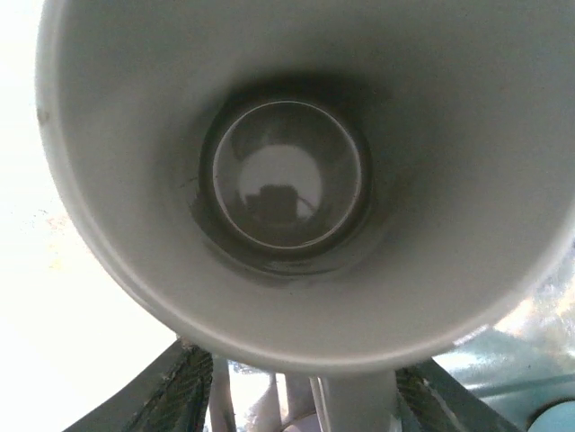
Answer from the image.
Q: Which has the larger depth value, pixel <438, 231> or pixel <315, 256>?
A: pixel <315, 256>
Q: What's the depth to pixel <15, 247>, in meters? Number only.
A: 0.152
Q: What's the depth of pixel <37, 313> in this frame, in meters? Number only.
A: 0.153
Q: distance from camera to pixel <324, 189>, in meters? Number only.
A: 0.150
